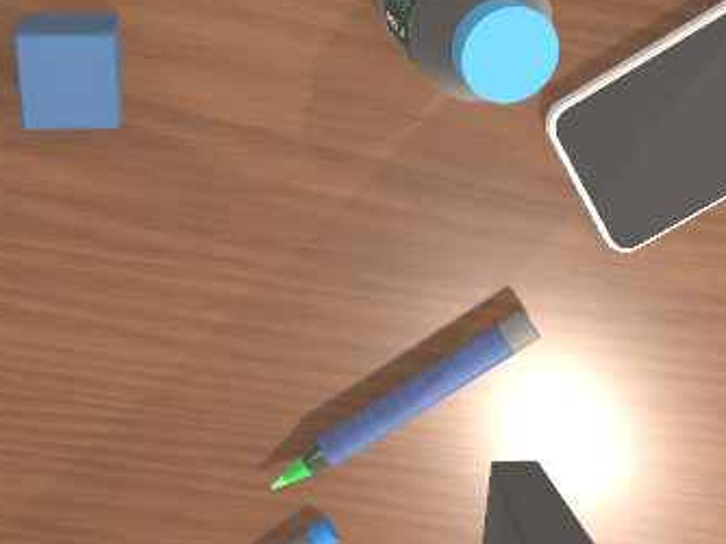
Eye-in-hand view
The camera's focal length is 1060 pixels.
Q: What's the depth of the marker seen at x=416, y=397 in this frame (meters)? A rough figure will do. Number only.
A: 0.48
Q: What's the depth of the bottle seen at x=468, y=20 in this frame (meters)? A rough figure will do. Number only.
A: 0.33
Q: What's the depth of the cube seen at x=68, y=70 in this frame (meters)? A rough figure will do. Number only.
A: 0.37
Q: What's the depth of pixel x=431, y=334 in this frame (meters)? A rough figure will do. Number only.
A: 0.48
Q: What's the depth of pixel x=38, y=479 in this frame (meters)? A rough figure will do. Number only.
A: 0.48
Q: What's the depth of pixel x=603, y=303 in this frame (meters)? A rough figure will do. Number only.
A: 0.49
